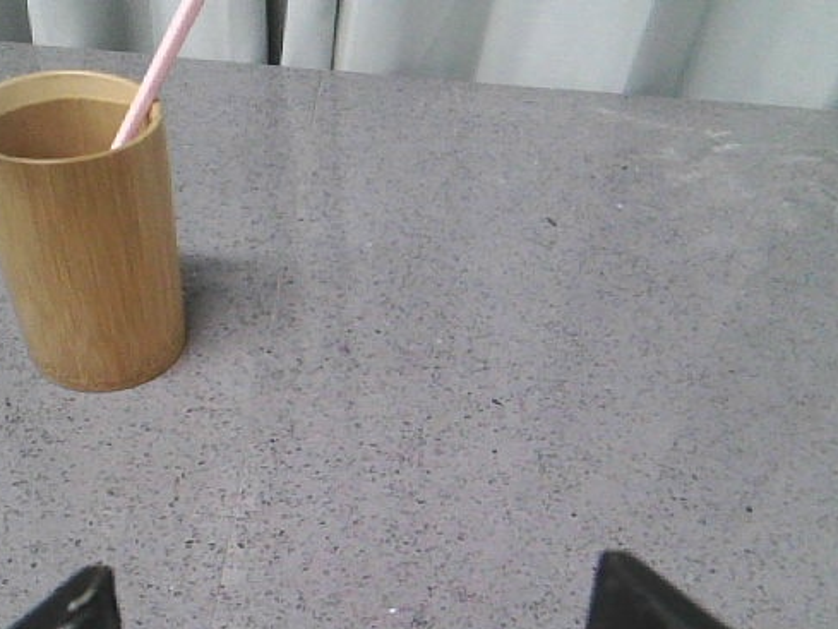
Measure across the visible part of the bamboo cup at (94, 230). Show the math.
Real size ≈ 14.6 cm
Endpoints: (41, 72), (145, 381)
Apparent size = √((145 − 41)² + (381 − 72)²) = 326 px
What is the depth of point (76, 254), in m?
0.354
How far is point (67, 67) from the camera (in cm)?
65.5
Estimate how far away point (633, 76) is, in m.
0.676
